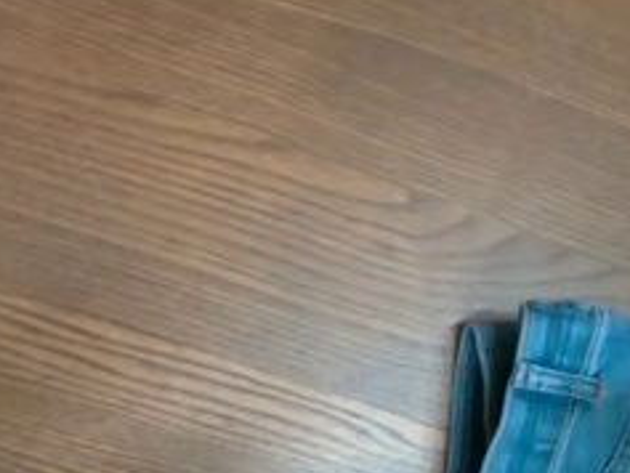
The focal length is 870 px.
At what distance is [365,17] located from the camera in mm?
513

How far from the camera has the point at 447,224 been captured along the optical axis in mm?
489

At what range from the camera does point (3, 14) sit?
0.48 m

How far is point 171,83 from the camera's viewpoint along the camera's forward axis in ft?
1.60

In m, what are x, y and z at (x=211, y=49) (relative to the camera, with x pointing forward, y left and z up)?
(0.496, 0.055, 0.104)

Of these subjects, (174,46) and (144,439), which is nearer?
(144,439)

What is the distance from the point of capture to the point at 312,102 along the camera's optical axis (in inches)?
19.53

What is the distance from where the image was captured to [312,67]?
19.73 inches

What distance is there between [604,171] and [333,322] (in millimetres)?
192

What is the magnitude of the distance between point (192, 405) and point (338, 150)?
15.9 centimetres

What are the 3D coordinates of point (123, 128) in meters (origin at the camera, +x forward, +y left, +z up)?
(0.478, 0.099, 0.057)

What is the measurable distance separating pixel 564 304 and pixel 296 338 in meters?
0.15

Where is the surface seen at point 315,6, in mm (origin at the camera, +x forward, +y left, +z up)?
(510, -2, 133)

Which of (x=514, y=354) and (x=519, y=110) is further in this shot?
(x=519, y=110)

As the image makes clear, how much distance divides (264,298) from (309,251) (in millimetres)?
36

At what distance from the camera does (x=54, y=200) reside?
46.4cm

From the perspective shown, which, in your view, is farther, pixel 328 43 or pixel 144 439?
pixel 328 43

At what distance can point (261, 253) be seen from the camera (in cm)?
47.1

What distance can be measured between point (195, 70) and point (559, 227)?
226mm

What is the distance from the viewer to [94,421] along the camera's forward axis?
44.1cm

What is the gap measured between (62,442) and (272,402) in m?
0.10
